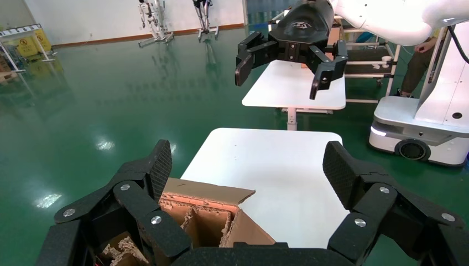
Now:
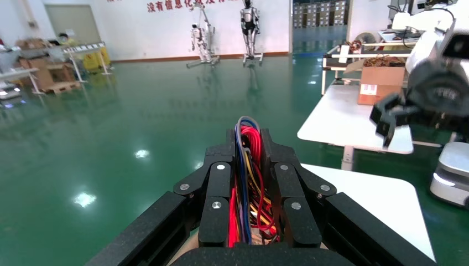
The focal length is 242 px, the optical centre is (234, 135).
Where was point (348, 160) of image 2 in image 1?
[292, 122]
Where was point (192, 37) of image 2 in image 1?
[141, 14]
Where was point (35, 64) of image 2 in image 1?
out of view
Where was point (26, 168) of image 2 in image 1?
out of view
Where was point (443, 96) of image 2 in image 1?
[296, 33]
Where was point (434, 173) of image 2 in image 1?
[371, 126]
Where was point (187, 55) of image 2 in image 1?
[138, 33]
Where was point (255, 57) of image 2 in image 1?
[210, 31]
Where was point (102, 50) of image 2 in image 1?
[37, 33]
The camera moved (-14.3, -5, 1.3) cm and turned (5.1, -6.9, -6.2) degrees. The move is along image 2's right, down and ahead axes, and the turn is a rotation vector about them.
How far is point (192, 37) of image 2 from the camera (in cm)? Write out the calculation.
Match in image 1: (141, 14)
Lens distortion: small
Corrected for the turn = (141, 14) rotated by (-5.1, 6.9, 6.2) degrees = (187, 36)
Parallax in x = 187 − 192 = -5 px, too small to triangulate
Depth by eye ≈ 675.4 cm
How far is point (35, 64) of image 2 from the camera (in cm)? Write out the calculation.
Match in image 1: out of view, so can't triangulate
Depth by eye ≈ 606.8 cm
